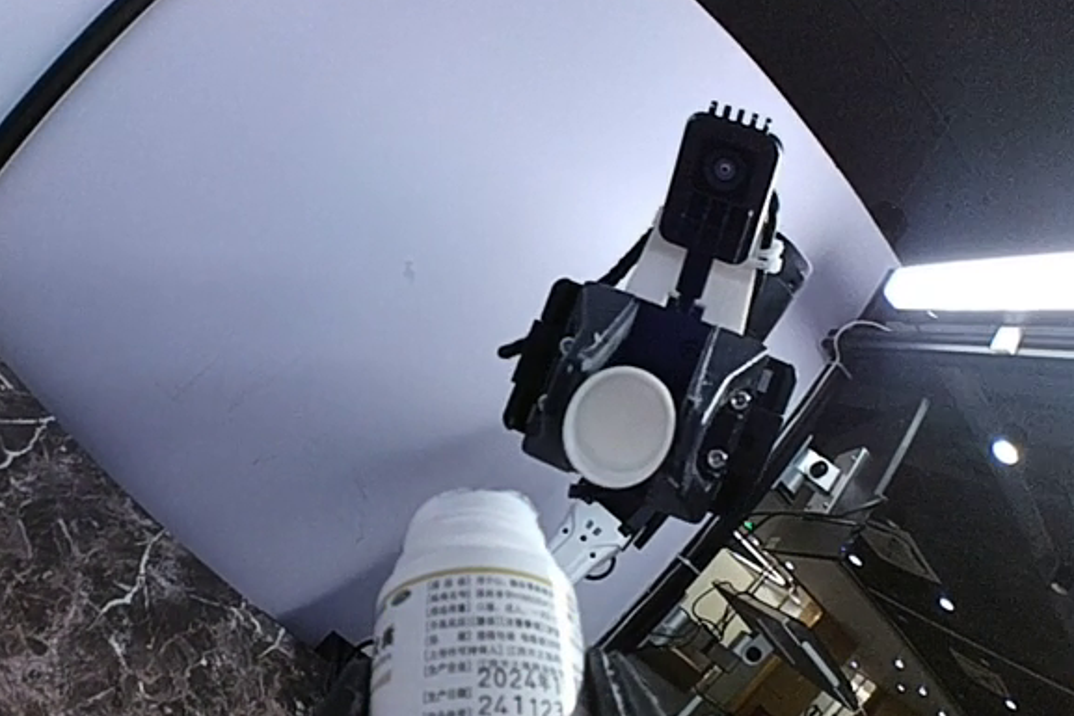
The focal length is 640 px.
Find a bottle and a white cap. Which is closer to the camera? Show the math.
Bottle: pixel (477, 661), depth ≈ 7.7 cm
White cap: pixel (618, 426), depth ≈ 15.4 cm
Depths: 7.7 < 15.4
Closer to the camera: bottle
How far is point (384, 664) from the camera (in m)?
0.083
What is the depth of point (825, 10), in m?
2.396
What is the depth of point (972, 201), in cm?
242.2
